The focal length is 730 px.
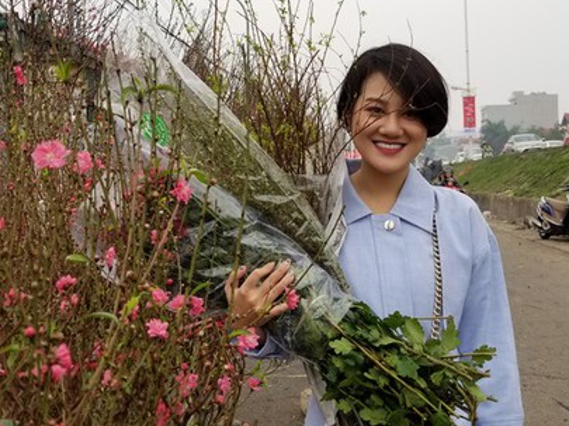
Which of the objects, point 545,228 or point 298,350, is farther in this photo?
point 545,228

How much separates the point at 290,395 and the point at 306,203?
11.6ft

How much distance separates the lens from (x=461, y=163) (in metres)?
39.8

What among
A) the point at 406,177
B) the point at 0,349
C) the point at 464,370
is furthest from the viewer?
the point at 406,177

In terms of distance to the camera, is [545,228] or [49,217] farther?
[545,228]

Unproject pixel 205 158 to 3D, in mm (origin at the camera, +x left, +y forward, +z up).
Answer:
(148, 1389, 104)

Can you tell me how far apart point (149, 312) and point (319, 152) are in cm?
110

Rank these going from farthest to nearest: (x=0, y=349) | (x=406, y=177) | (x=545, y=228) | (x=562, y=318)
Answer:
1. (x=545, y=228)
2. (x=562, y=318)
3. (x=406, y=177)
4. (x=0, y=349)

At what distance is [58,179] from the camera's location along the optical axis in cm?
163

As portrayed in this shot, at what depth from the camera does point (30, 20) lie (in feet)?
13.0

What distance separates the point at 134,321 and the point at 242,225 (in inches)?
8.8

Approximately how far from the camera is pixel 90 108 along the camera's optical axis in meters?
2.39

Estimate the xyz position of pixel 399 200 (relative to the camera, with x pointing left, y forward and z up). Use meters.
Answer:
(-0.26, 1.66, 0.03)

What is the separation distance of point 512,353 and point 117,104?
39.4 inches

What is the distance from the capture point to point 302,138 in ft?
7.43

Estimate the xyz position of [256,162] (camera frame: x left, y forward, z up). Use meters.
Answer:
(0.05, 1.40, 0.10)

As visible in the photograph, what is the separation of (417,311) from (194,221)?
0.53 meters

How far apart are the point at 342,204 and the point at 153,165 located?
52cm

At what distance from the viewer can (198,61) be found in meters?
2.81

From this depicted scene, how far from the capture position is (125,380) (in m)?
1.15

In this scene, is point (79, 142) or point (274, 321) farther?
point (79, 142)

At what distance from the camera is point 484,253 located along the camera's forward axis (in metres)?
1.63

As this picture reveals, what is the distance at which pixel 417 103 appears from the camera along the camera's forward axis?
1.60 m
